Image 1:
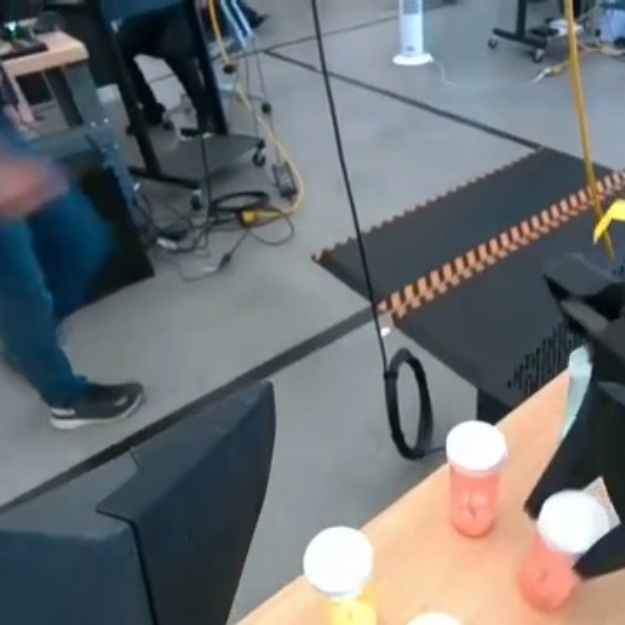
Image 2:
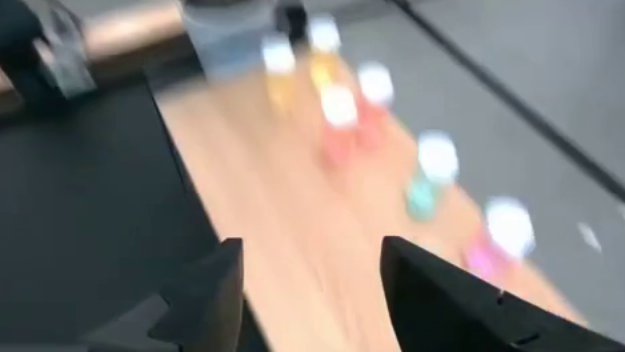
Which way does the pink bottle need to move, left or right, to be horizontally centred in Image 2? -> left
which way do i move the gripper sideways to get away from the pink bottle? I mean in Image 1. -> left
